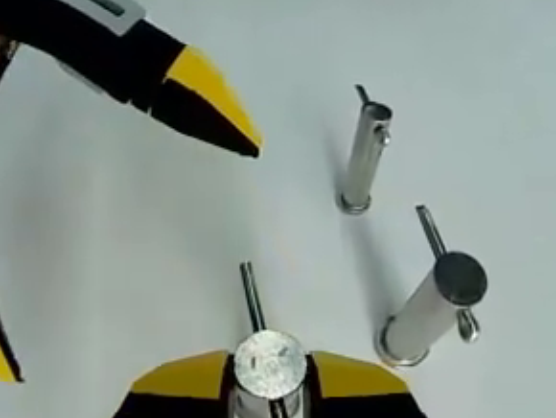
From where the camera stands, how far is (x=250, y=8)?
1.138 ft

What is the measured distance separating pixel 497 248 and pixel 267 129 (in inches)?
6.01

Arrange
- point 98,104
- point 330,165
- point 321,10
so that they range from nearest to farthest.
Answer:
point 330,165
point 98,104
point 321,10

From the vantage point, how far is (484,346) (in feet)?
0.55

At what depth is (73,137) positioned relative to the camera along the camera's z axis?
23.8 centimetres

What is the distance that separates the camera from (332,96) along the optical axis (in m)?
0.27

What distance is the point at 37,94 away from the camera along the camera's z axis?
26.6 centimetres

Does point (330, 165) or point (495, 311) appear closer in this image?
point (495, 311)

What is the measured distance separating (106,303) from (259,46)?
0.23m

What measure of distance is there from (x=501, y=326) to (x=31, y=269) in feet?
0.78

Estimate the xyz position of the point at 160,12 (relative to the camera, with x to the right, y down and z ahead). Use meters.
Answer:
(-0.110, -0.186, 0.342)

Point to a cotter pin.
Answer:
(250,292)

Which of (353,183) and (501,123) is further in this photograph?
(501,123)

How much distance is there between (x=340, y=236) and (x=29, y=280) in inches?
6.29

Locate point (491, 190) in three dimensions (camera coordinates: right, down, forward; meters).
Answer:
(0.130, -0.009, 0.223)

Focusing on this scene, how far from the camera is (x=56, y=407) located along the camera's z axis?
14.1cm

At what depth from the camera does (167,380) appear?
94mm

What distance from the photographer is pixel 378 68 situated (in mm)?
293
